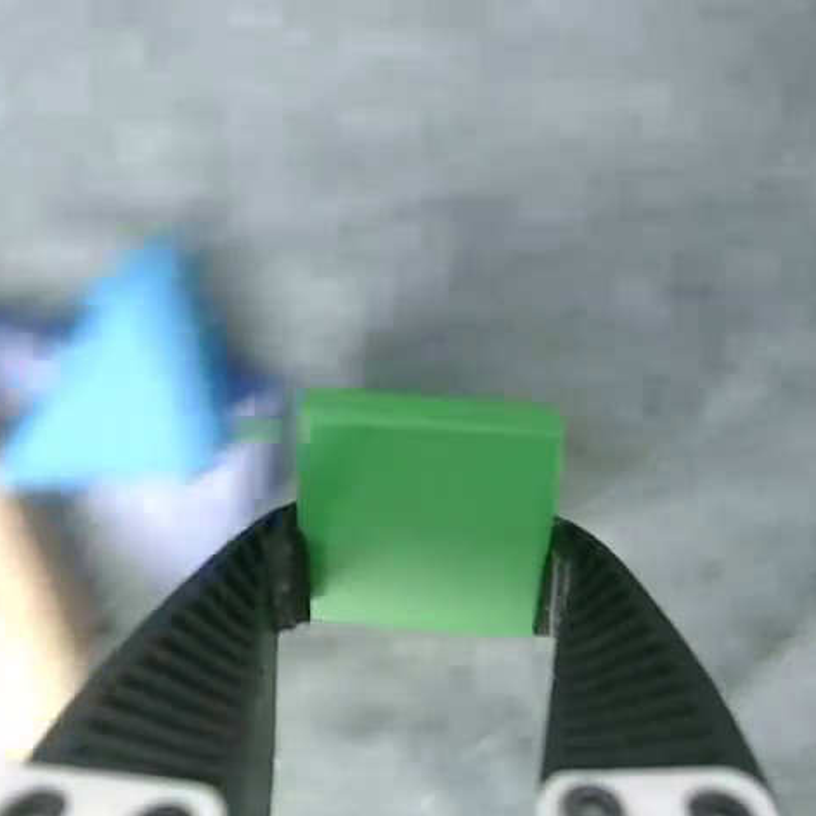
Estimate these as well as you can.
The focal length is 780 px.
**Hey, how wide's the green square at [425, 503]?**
3.7 cm

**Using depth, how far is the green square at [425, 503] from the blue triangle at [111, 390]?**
4.7 cm

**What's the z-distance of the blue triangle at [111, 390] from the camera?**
11.0 cm

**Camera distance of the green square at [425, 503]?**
11.1 cm

